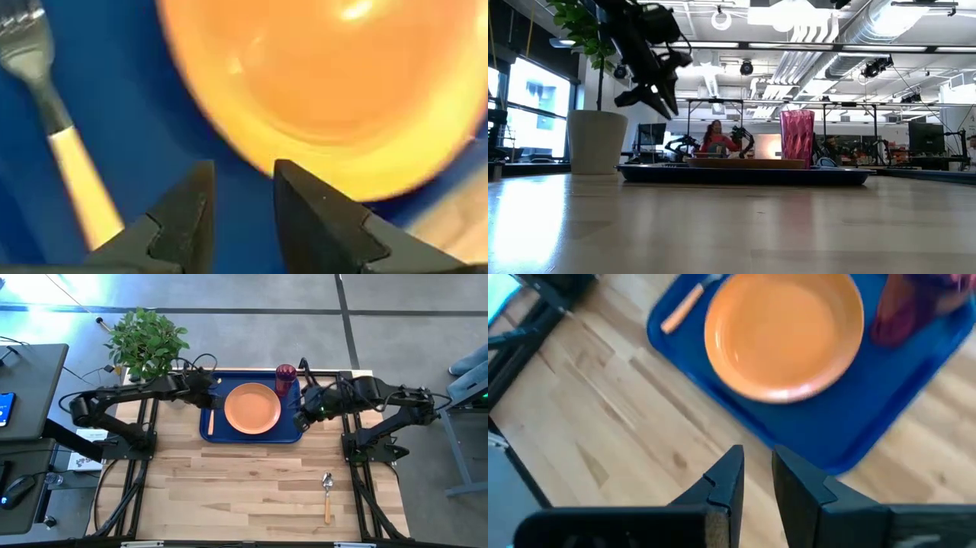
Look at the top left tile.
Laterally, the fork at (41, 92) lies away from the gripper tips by 0.087 metres to the left.
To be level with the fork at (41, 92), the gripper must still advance 0.084 metres.
